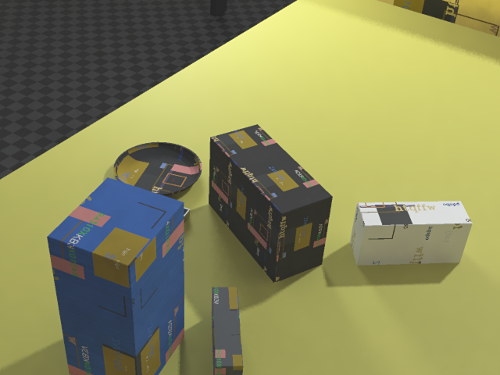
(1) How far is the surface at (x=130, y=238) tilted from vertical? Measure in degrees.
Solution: 90°
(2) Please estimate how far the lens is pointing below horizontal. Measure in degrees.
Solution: 38°
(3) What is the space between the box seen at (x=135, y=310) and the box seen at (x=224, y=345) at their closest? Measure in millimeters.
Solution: 38 mm
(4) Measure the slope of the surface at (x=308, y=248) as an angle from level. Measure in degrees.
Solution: 90°
